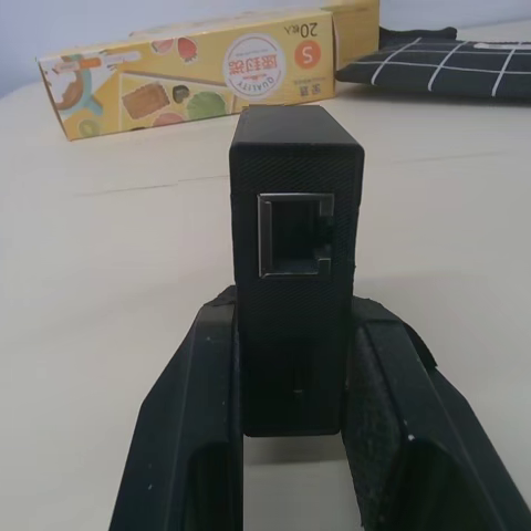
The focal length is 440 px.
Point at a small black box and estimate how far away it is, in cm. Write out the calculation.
Pixel: (297, 165)
Edge pixels: (235, 271), (353, 271)
Span in pixels = 353 - 235 = 118 px
Physical span ≈ 2.0 cm
Distance from the camera = focal length × physical span / span in pixels = 440 × 2.0 / 118 = 7.5 cm
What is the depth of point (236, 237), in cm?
7.4
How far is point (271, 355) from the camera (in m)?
0.079
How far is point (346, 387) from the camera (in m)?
0.080
